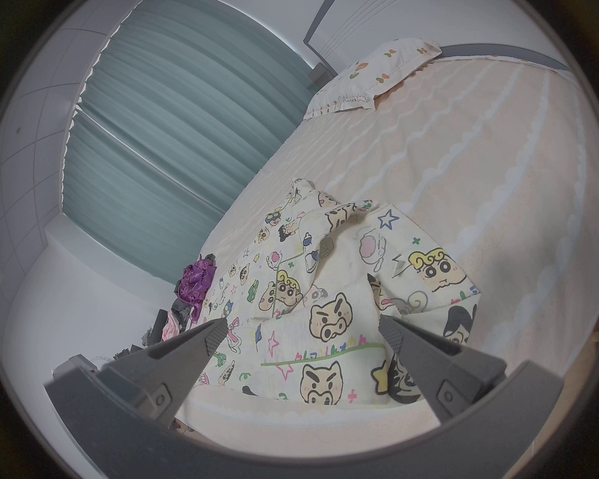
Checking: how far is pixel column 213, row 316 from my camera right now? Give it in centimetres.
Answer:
39.9 cm
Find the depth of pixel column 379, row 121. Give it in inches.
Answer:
10.9 in
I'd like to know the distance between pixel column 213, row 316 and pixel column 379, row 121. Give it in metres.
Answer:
0.640 m
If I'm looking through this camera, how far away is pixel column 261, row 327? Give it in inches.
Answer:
7.2 in
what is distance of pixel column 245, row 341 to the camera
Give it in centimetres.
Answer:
22.7 cm
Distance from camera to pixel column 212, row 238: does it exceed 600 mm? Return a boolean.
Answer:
true
